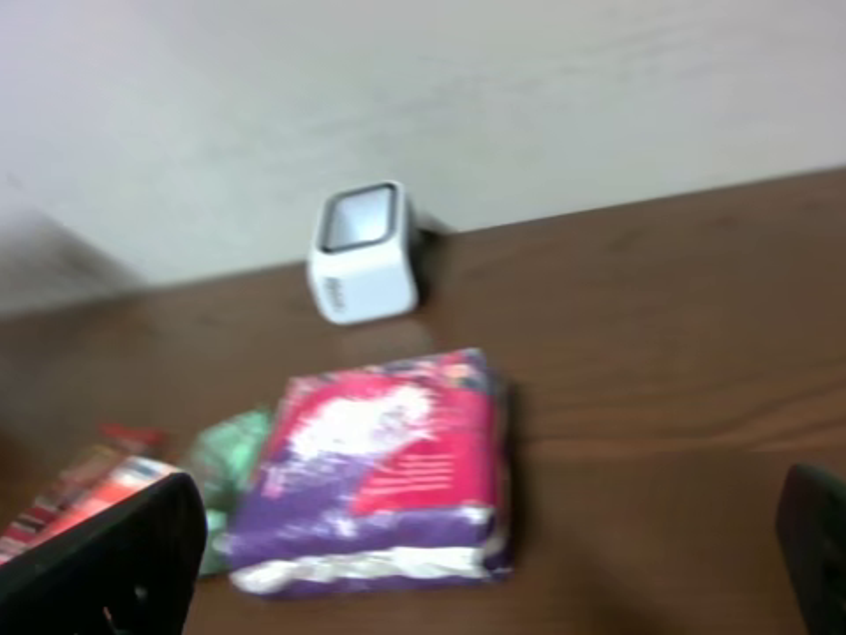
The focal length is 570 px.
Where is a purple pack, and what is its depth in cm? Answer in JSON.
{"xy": [371, 512], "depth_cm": 24.8}
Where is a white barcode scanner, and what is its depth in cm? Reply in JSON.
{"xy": [358, 265], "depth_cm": 48.3}
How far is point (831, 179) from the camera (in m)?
0.522
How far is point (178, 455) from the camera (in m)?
0.414
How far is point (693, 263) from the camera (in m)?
0.461
